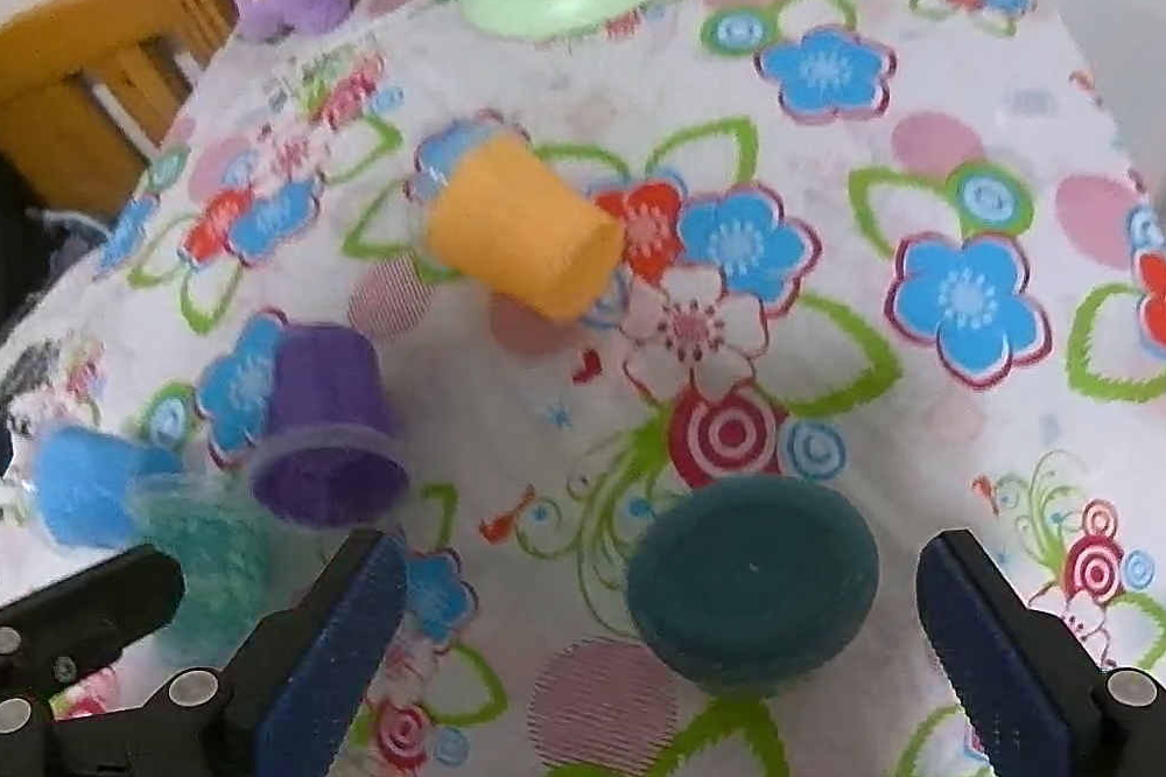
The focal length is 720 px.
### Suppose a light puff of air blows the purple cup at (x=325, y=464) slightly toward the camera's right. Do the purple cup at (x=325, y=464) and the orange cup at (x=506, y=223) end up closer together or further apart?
closer together

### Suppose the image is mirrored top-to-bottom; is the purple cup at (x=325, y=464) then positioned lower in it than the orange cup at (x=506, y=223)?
no

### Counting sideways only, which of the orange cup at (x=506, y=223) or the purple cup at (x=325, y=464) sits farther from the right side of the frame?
the purple cup

